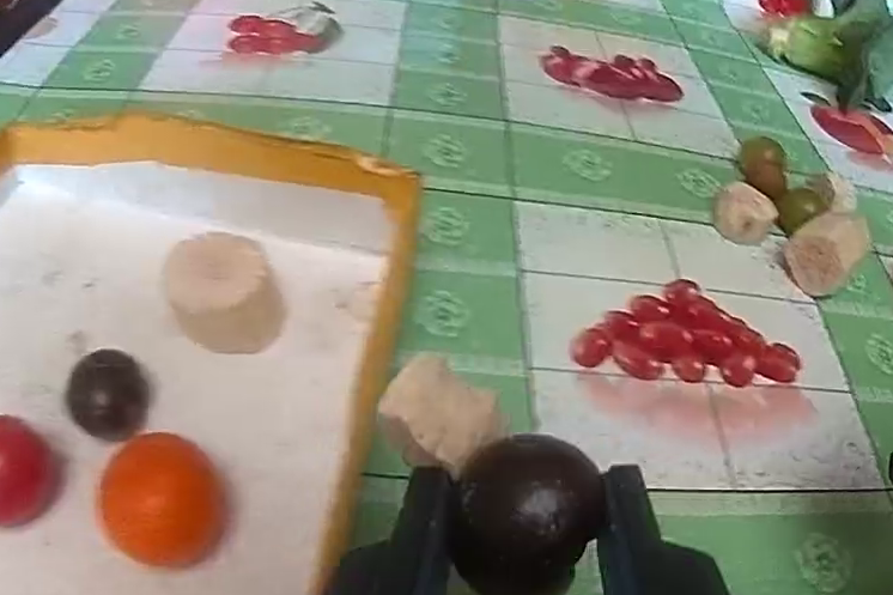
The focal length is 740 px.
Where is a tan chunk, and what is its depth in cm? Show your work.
Pixel: (439, 412)
Edges: (396, 447), (472, 384)
Size in the image = √((472 - 396)² + (447 - 384)²) = 99 px
Physical size ≈ 1.7 cm
Distance from the camera = focal length × physical size / size in the image = 740 × 1.7 / 99 = 12.7 cm
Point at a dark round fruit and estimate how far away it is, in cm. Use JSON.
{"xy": [529, 520], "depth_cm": 10.9}
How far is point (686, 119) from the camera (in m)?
0.406
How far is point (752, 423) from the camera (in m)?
0.256
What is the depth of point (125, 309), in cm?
23.3
